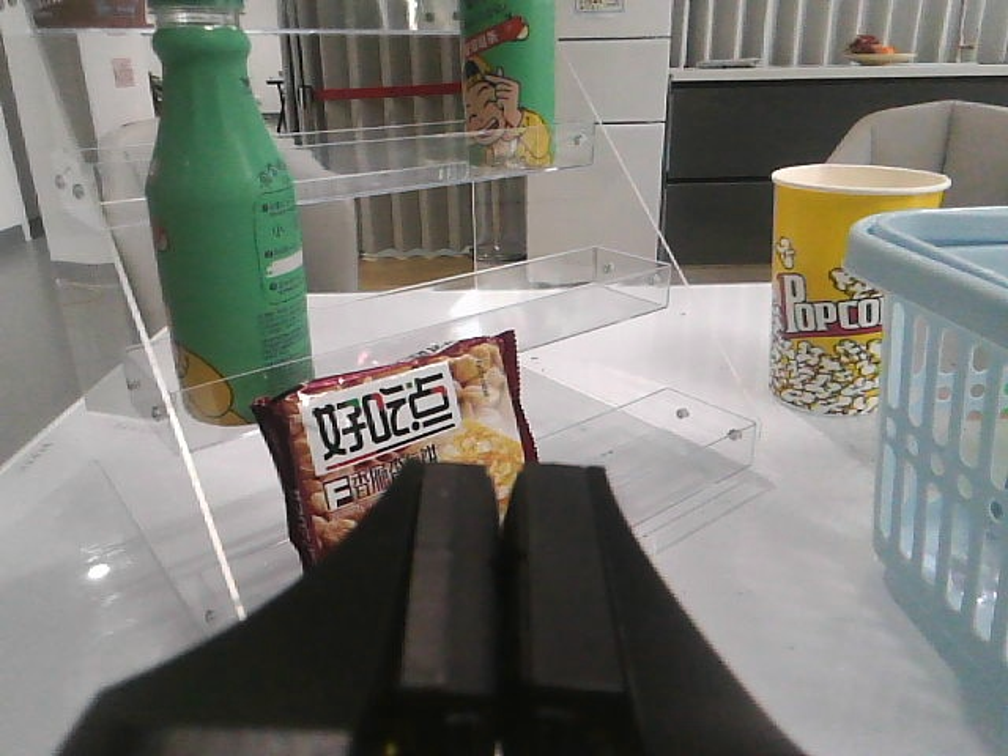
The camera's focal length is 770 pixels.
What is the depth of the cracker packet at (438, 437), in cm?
40.3
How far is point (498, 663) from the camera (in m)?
0.074
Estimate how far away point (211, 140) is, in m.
0.339
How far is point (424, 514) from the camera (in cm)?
9.7
